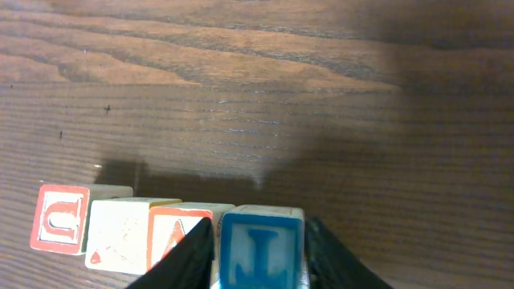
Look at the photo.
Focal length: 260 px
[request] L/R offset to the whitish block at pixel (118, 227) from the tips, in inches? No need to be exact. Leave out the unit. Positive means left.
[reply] 2
